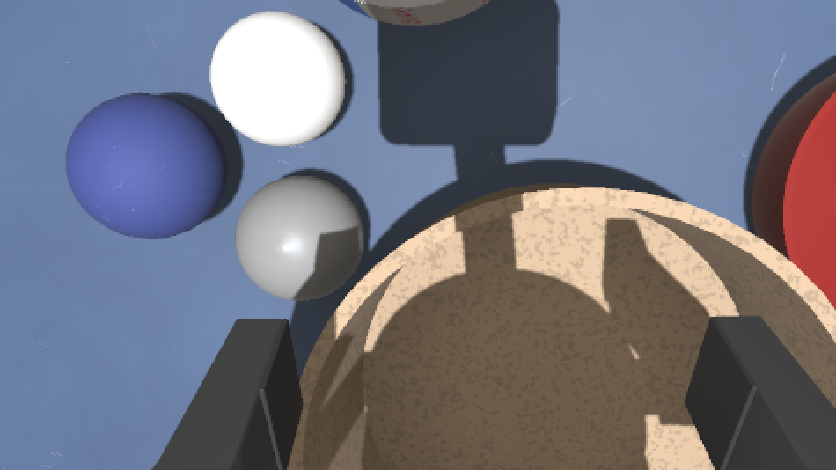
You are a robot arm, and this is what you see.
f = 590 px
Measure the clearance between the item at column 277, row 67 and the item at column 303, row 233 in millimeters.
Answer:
9 mm
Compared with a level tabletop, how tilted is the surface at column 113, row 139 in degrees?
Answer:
23 degrees
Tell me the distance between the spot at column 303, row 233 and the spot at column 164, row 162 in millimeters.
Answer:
44 mm
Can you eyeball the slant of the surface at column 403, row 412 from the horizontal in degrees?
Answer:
0 degrees
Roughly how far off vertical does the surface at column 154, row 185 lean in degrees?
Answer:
56 degrees
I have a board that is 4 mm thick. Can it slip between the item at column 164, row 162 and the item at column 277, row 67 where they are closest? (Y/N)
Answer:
Y
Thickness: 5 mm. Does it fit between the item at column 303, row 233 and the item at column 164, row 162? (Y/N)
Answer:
Y
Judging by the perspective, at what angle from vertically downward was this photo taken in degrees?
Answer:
11 degrees
